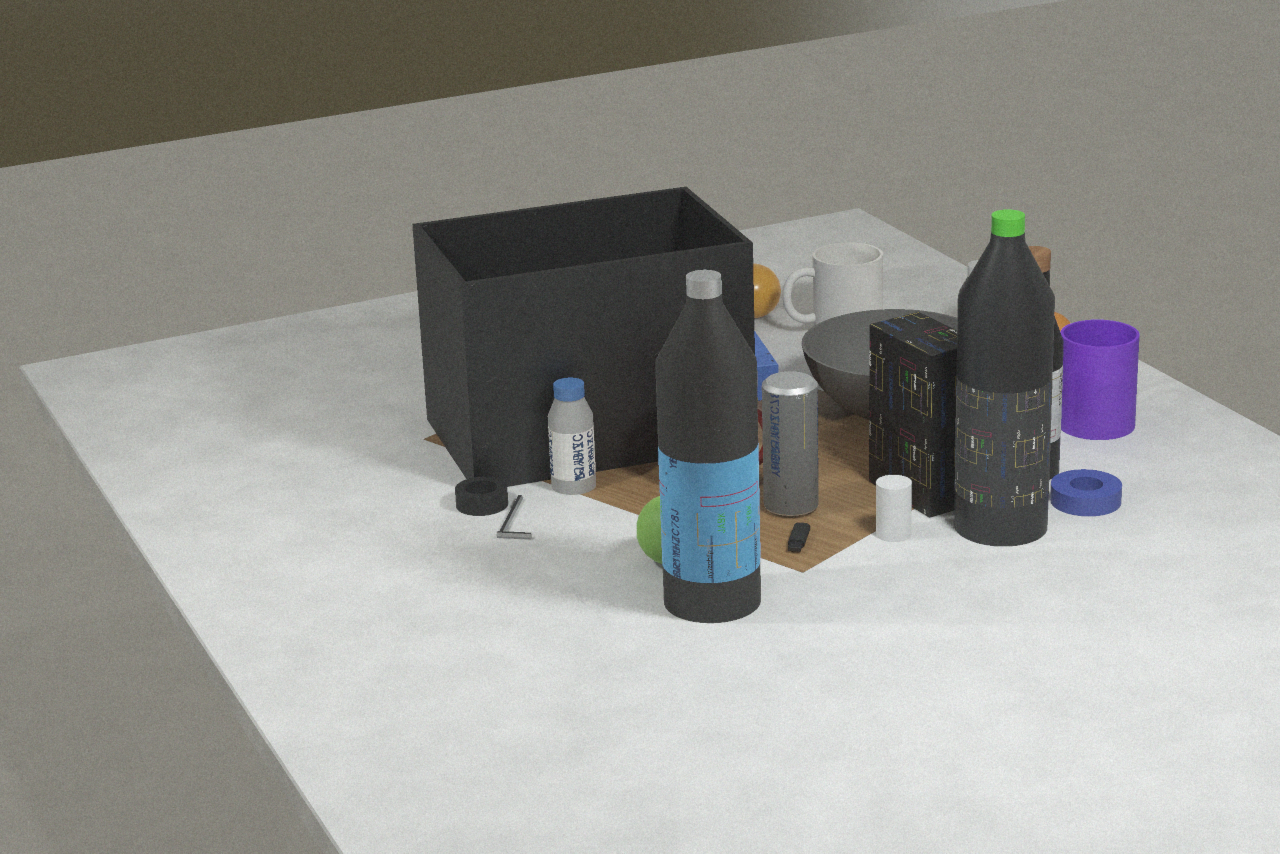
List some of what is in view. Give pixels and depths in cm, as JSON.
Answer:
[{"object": "mug", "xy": [840, 282], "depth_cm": 276.2}]

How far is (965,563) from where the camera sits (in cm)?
227.8

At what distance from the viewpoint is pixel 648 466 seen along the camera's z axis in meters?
2.50

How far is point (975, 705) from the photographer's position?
2.04m

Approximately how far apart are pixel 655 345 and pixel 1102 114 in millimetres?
4555

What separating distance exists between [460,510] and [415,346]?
0.46 meters

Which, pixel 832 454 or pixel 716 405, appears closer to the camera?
pixel 716 405

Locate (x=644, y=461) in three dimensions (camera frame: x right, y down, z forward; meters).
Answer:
(0.005, 0.035, 2.508)

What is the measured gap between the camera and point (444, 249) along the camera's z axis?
2.56 meters

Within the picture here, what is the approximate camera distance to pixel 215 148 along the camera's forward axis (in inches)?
266.92

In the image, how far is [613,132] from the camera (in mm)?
6784

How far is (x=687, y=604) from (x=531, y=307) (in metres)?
0.38

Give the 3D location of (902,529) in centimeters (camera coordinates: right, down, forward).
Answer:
(24.7, 9.6, 232.0)

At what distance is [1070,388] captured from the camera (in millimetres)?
2519

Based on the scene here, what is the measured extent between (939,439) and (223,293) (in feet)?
11.80

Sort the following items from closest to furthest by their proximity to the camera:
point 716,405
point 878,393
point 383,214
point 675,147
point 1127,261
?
point 716,405 < point 878,393 < point 1127,261 < point 383,214 < point 675,147

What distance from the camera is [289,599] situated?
7.414 feet

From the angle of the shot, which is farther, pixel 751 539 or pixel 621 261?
pixel 621 261
